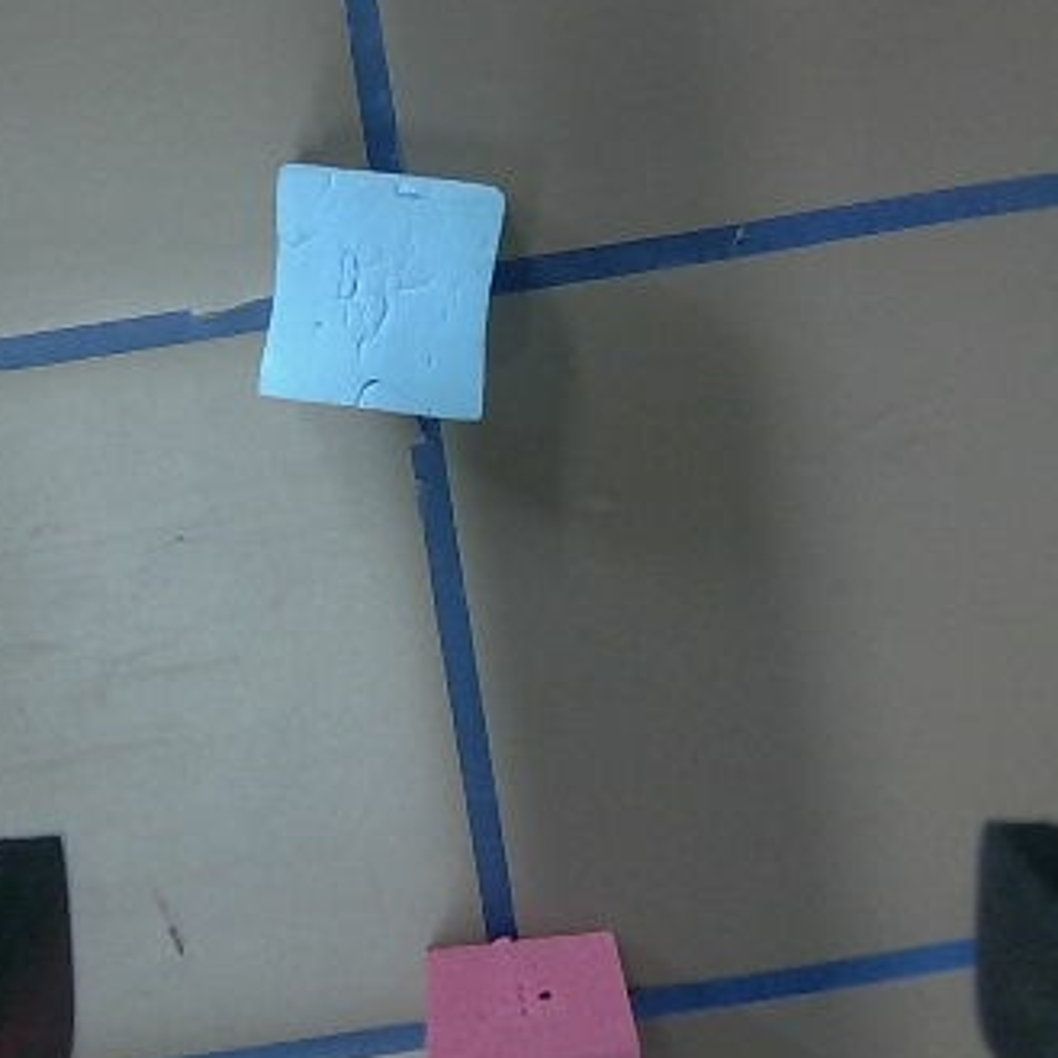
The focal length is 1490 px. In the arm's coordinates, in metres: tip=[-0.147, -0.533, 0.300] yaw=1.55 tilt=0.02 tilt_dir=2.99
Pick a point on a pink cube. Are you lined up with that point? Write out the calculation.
Pink cube: pixel (529, 1014)
Where the gripper would land: (444, 429)
Gap right in the picture ≈ 0.022 m
Gap up in the picture ≈ -0.172 m
Picture right, in the arm's axes = (cos(yaw), sin(yaw)) = (cos(1.55), sin(1.55)) = (0.021, 1.000)
Picture up, in the arm's axes = (-sin(yaw), cos(yaw)) = (-1.000, 0.021)
Move = gap right * picture right + gap up * picture up = 0.022 * (0.021, 1.000) + (-0.172) * (-1.000, 0.021) = (0.172, 0.018) m
Target = tip + move = (-0.147, -0.533) + (0.172, 0.018) = (0.025, -0.515) m
Distance to move = sqrt(0.172^2 + 0.018^2) = 0.173 m
Lined up (within 0.02 m)? 0.173 >= 0.02, so no
